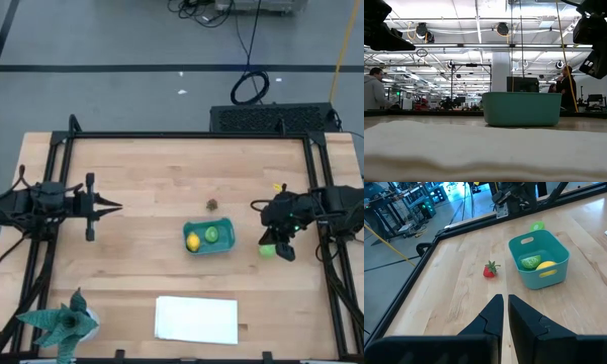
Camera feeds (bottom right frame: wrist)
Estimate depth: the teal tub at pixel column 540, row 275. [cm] 30.5 cm
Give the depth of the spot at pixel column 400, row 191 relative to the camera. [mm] 3724 mm
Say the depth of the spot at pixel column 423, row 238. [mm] 3387 mm
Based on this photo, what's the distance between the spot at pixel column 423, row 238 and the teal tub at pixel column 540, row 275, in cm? 344.7 cm
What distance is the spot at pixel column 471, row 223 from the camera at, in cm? 74.7 cm
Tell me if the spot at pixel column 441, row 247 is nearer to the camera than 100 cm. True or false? true
